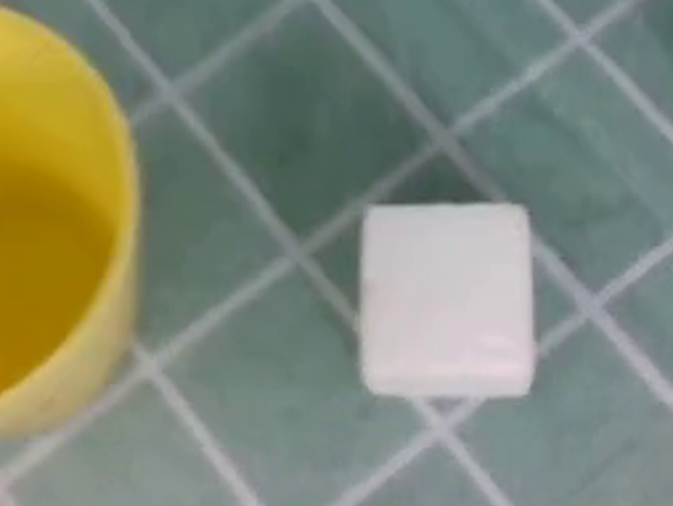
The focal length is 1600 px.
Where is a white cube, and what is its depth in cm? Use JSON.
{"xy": [443, 266], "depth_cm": 32.1}
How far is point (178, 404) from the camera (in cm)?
34.2
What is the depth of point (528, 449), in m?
0.334
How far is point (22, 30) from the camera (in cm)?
28.1
